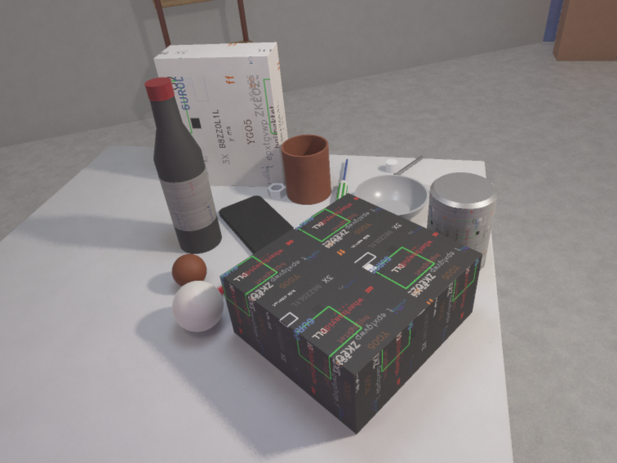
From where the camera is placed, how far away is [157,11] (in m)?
2.262

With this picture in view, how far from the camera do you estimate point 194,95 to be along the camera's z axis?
0.719m

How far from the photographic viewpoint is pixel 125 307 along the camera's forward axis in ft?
1.974

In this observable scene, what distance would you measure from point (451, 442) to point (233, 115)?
523 millimetres

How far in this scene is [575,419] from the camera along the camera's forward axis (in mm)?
1221

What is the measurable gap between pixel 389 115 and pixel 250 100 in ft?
6.947

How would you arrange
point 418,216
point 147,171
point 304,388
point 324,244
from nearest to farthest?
point 304,388 → point 324,244 → point 418,216 → point 147,171

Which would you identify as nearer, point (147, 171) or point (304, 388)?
point (304, 388)

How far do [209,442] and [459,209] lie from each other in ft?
1.131

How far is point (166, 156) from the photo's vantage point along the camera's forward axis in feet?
1.926

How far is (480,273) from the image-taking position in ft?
1.960

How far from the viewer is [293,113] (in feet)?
9.273

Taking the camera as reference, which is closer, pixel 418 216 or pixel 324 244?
pixel 324 244

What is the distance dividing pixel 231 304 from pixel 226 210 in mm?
250

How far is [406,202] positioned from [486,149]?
5.842 ft

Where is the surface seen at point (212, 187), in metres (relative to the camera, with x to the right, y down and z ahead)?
(-0.159, -0.073, 0.810)

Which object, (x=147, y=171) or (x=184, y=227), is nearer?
(x=184, y=227)

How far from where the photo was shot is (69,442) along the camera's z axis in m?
0.464

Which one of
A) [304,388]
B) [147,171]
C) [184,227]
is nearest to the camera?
[304,388]

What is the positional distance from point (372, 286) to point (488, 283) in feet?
0.623

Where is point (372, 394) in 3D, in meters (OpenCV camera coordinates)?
(0.057, 0.145, 0.435)

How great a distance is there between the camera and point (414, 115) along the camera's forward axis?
268.2 cm

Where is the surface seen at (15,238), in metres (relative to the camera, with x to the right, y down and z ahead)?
(-0.441, 0.011, 0.738)
